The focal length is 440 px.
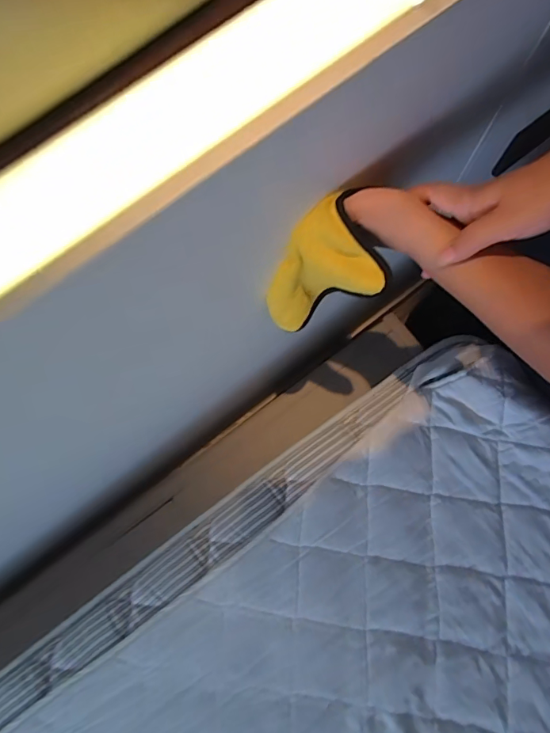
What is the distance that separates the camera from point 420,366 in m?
0.700

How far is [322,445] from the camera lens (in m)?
0.686

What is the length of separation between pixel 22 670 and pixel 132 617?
0.580 ft

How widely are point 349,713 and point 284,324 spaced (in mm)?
532

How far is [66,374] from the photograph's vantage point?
2.432 feet

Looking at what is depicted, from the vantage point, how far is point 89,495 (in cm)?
76.9

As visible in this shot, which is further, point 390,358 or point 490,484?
point 390,358

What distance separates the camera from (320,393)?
91.2cm

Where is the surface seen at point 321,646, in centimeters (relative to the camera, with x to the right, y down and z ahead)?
(6.6, 39.7, 62.6)

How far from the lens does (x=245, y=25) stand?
0.301 m

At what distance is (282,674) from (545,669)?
0.357m

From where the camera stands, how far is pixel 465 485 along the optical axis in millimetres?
654

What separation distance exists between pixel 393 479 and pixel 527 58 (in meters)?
0.526

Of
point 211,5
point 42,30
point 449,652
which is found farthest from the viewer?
point 449,652

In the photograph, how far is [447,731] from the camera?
1.940ft

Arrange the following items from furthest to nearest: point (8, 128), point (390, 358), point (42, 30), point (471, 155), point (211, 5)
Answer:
1. point (390, 358)
2. point (471, 155)
3. point (211, 5)
4. point (8, 128)
5. point (42, 30)

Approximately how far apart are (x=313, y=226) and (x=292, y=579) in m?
0.494

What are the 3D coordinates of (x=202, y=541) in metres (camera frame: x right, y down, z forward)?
(-0.110, 0.266, 0.671)

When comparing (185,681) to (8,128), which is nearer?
(8,128)

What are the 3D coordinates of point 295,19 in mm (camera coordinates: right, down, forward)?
(14, -245, 311)

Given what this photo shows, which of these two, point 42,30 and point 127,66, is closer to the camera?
point 42,30

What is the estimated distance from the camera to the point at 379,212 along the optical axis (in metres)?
0.388

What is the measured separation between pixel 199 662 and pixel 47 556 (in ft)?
1.330
